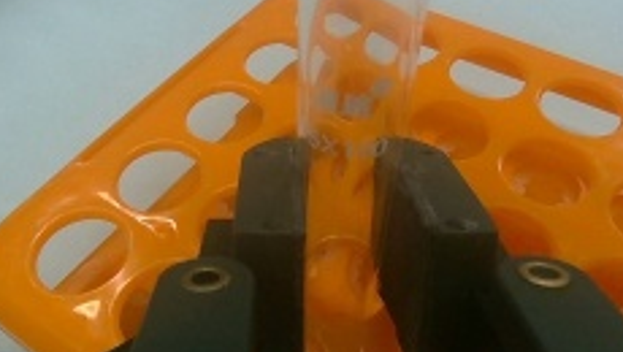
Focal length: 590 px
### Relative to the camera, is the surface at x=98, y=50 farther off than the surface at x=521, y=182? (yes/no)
yes

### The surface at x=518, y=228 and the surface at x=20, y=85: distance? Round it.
Roughly 7 inches.

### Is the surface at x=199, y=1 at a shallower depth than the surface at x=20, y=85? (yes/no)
no

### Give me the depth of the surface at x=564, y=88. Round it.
5 inches.

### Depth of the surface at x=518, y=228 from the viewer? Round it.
Somewhere near 5 inches.

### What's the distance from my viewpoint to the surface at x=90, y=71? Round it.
It's roughly 9 inches from the lens.

